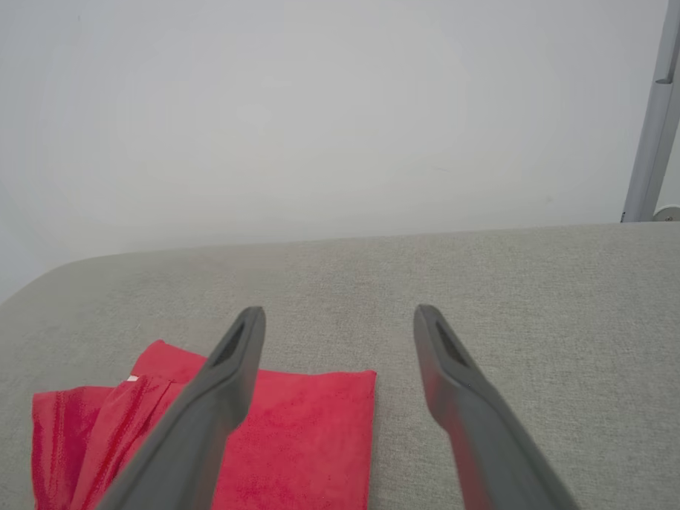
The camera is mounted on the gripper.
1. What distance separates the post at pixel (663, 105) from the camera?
Depth: 18.7 inches.
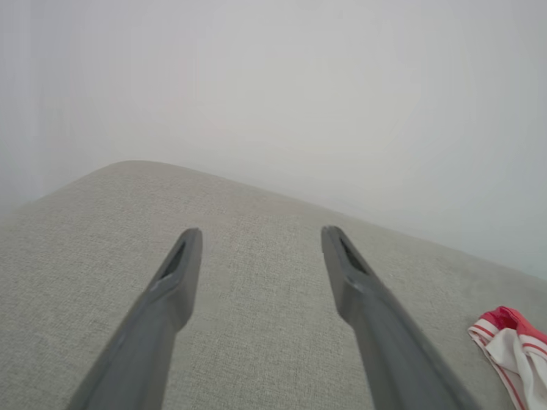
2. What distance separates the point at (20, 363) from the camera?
Depth: 7.5 inches.
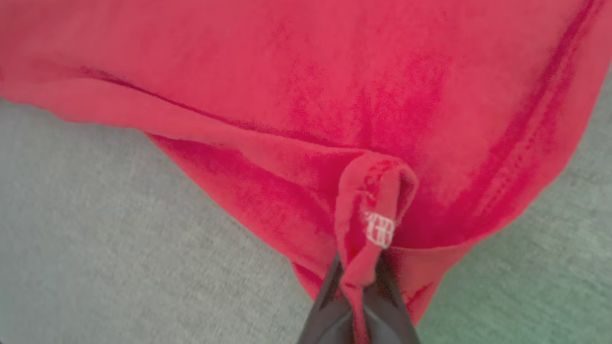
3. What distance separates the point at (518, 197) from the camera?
Depth: 3.6 inches.
